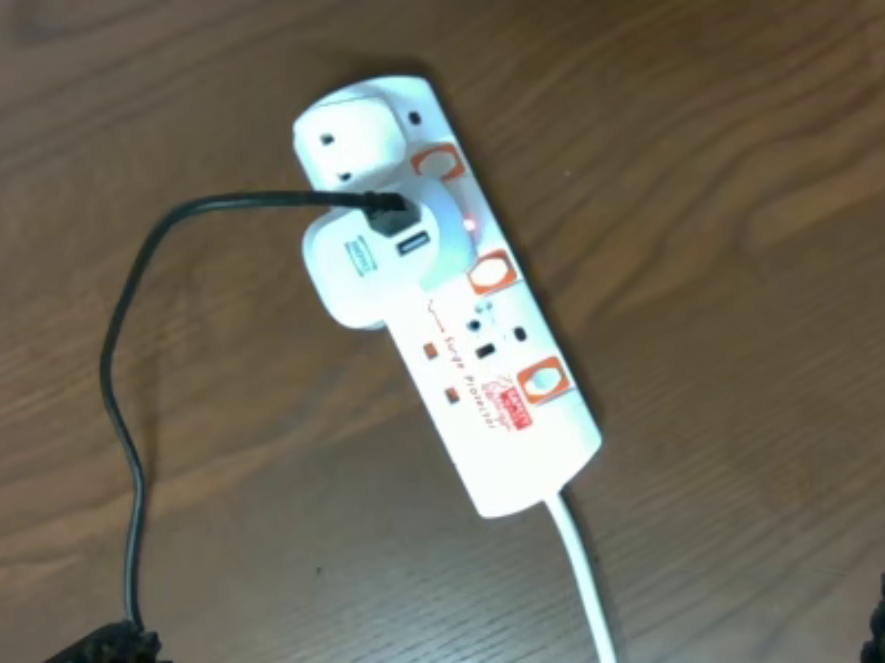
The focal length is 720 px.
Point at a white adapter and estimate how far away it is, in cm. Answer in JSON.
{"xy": [429, 280], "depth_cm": 29.3}
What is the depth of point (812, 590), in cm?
33.7
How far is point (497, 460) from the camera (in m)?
0.322
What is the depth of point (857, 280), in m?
0.333
